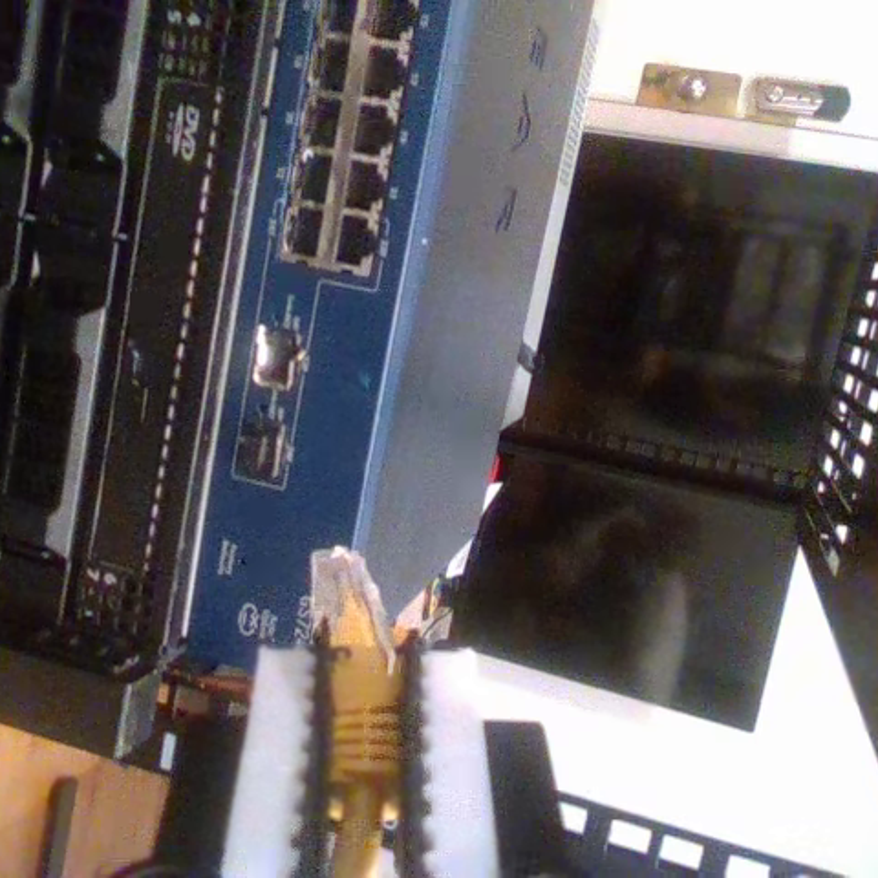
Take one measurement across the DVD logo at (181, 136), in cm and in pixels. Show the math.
Real span ≈ 1.3 cm
Endpoints: (179, 155), (186, 104)
Span in the image = √((186 - 179)² + (155 - 104)²) = 51 px
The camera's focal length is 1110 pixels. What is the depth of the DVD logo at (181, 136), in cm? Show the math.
Depth = focal length × real span / span in the image = 1110 × 1.3 / 51 = 28.3 cm
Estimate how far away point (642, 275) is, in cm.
246.7
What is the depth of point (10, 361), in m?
0.311
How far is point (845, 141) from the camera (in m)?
2.575
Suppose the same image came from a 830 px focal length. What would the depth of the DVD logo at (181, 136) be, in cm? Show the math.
Depth = focal length × real span / span in the image = 830 × 1.3 / 51 = 21.2 cm
